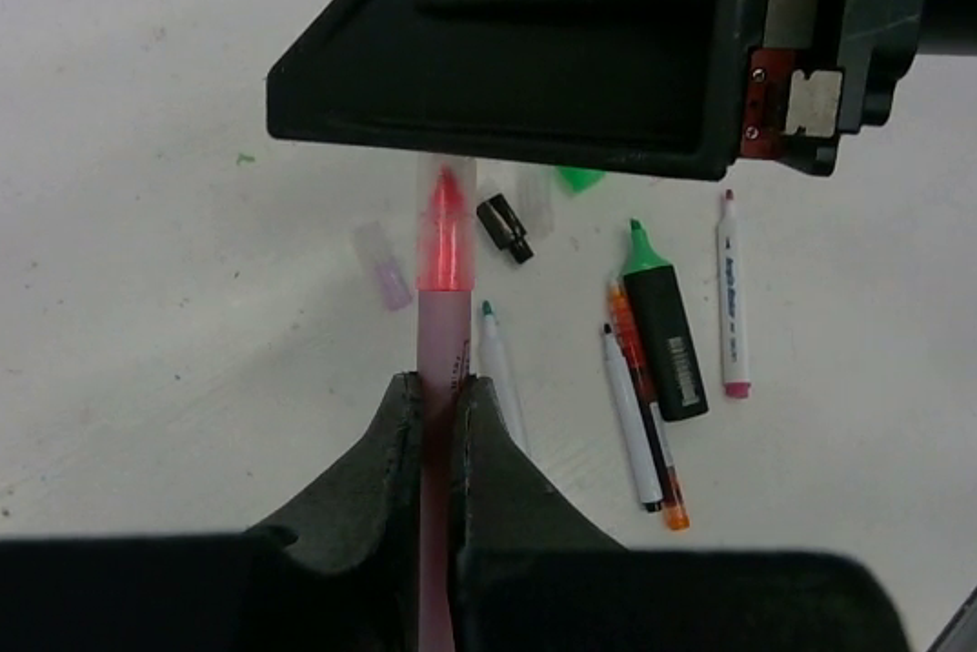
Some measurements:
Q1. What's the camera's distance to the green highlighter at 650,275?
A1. 34 centimeters

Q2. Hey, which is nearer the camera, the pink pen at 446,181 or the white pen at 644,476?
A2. The pink pen

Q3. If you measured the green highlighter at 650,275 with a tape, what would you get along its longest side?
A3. 10 centimeters

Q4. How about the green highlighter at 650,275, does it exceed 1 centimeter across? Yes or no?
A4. Yes

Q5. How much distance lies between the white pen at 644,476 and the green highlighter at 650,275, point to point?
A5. 9 centimeters

